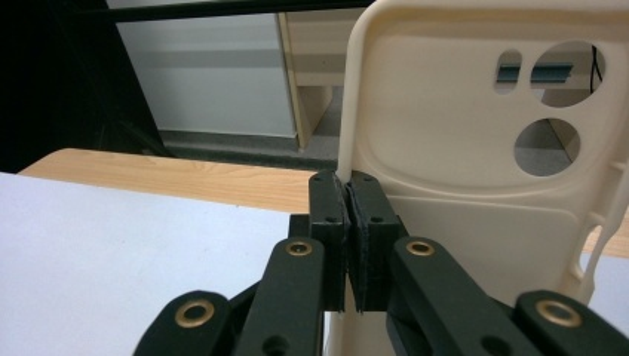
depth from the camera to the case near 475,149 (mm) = 115
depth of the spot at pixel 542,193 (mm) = 117
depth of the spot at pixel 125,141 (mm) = 1425
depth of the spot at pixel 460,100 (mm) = 105
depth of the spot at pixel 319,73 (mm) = 1350
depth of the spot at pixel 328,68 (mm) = 1325
